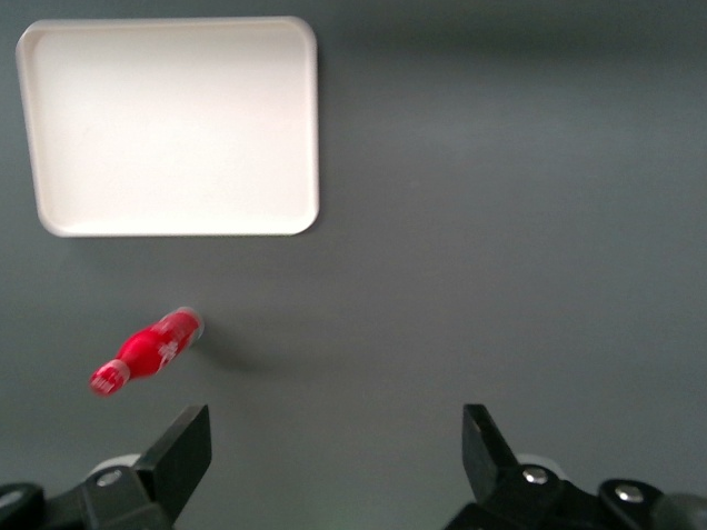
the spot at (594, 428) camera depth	0.613 meters
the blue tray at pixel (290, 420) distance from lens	Not visible
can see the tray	Yep
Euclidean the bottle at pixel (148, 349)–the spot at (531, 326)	0.495 meters
